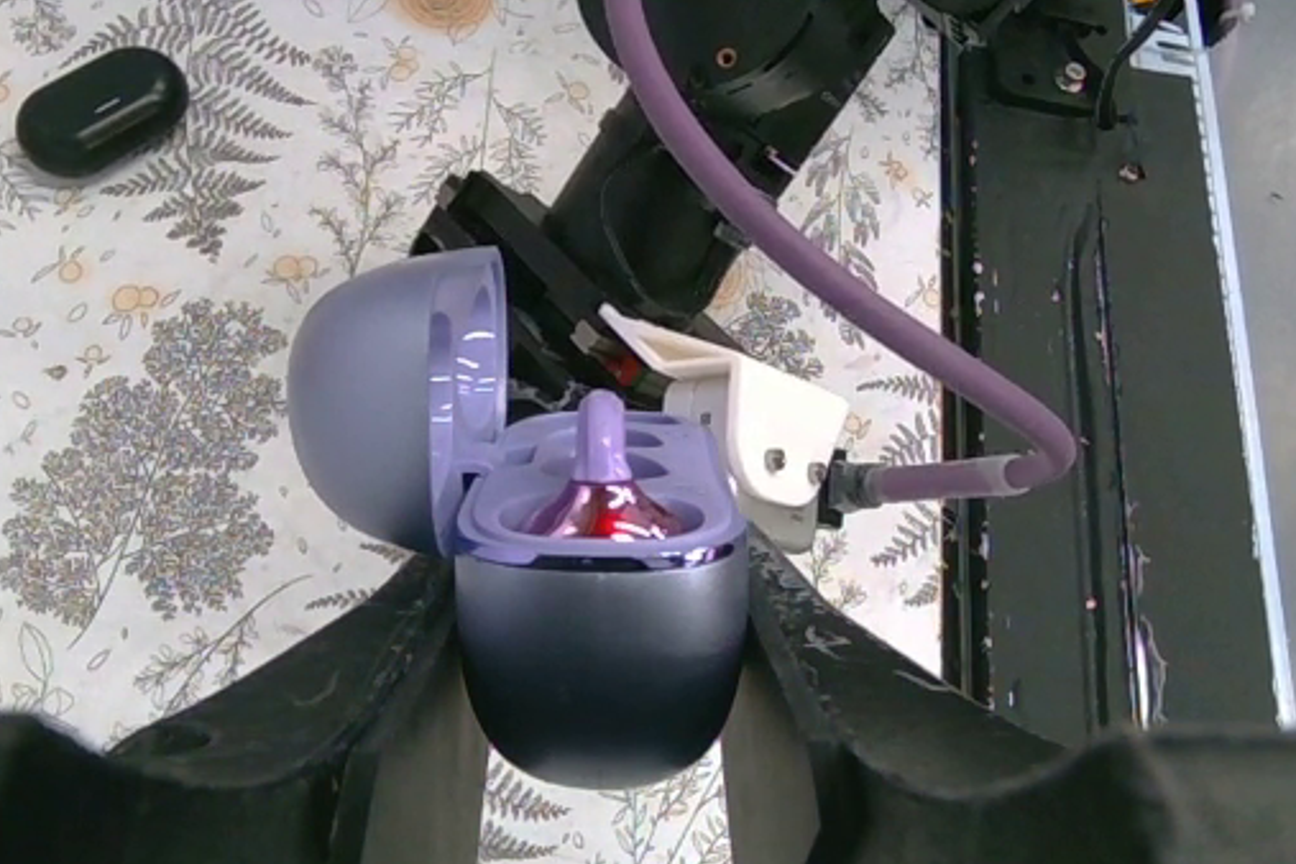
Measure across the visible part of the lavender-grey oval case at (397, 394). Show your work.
Real size ~ 2.6 cm
Endpoints: (397, 264), (397, 543)
Size in the image = 543 - 264 = 279 px
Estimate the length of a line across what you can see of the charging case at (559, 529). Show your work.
Real size ~ 5.4 cm
Endpoints: (376, 268), (709, 744)
Size in the image = sqrt((709 - 376)**2 + (744 - 268)**2) = 581 px
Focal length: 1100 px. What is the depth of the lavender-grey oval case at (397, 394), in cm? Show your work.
Depth = focal length * real size / size in the image = 1100 * 2.6 / 279 = 10.3 cm
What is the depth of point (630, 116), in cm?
31.5
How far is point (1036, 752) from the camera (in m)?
0.07
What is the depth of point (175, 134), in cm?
44.4
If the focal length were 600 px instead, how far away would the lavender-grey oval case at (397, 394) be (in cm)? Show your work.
Depth = focal length * real size / size in the image = 600 * 2.6 / 279 = 5.6 cm
